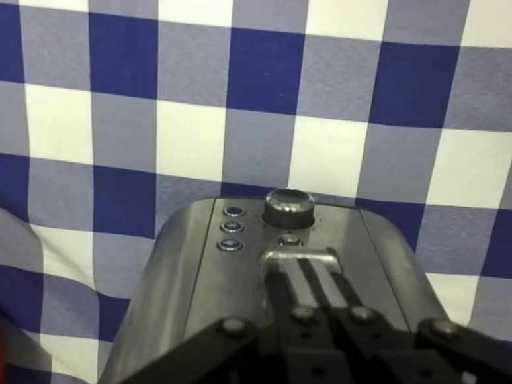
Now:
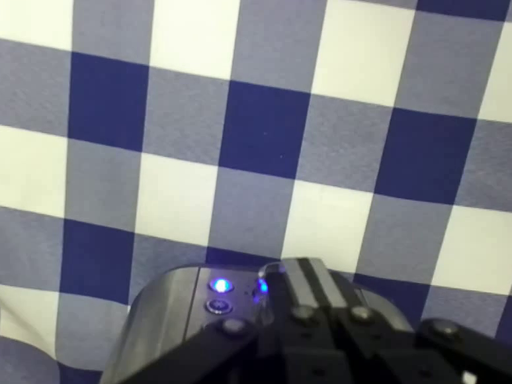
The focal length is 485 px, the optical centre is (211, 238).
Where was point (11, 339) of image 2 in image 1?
[54, 276]
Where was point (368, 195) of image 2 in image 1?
[364, 125]
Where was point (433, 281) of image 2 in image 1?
[428, 201]
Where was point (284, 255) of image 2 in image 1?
[290, 186]
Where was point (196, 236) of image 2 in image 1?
[211, 173]
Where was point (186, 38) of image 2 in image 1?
out of view
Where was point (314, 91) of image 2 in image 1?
[308, 31]
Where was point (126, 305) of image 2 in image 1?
[152, 239]
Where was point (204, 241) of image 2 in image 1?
[218, 177]
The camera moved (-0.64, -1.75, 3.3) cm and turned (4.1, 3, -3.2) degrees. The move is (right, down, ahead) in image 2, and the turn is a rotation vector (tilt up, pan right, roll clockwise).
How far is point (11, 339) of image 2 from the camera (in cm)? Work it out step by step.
Same point in image 1: (54, 276)
Lens distortion: small
Without the rotation = (54, 276) rotated by (-4.1, -3, 3.2) degrees = (21, 302)
Disparity in y = 302 - 339 = -37 px
Pixels from centre = 302 - 238 = 64 px
Depth = (focal length * move down - pixels from centre * move ahead) / disparity = (485 * (-1.75) - 64 * 3.3) / (-37) = (-848.75 - 211.2) / (-37) = -1059.95 / (-37) = 28.6 cm
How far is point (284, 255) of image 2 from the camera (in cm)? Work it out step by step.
Same point in image 1: (290, 186)
Lens distortion: small
Without the rotation = (290, 186) rotated by (-4.1, -3, 3.2) degrees = (266, 225)
Disparity in y = 225 - 255 = -30 px
Pixels from centre = 225 - 238 = -13 px
Depth = (focal length * move down - pixels from centre * move ahead) / disparity = (485 * (-1.75) - (-13) * 3.3) / (-30) = (-848.75 - (-42.9)) / (-30) = -805.85 / (-30) = 26.9 cm
